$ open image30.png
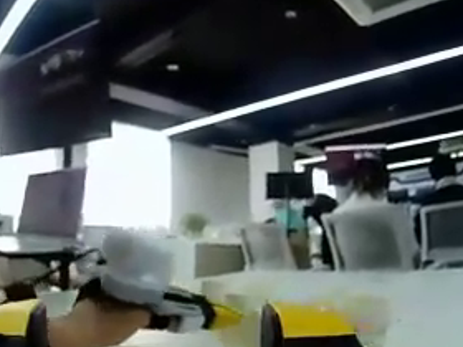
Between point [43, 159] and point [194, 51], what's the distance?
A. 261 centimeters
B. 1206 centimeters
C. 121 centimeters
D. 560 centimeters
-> A
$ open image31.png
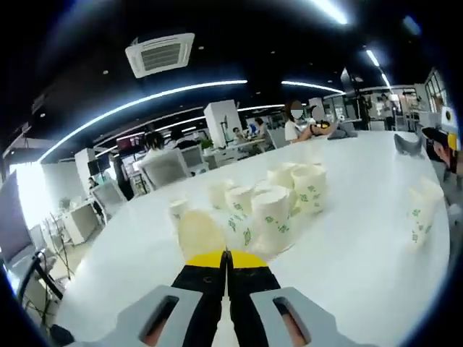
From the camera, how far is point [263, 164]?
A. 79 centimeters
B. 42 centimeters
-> A
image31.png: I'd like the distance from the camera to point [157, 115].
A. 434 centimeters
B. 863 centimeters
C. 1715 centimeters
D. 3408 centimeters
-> A
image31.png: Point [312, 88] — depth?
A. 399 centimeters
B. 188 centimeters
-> A
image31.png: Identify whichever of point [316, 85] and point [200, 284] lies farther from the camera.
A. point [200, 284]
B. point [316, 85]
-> B
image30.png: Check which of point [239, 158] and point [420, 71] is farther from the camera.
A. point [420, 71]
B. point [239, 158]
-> B
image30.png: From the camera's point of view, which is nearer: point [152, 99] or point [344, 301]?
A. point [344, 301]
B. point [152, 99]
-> A
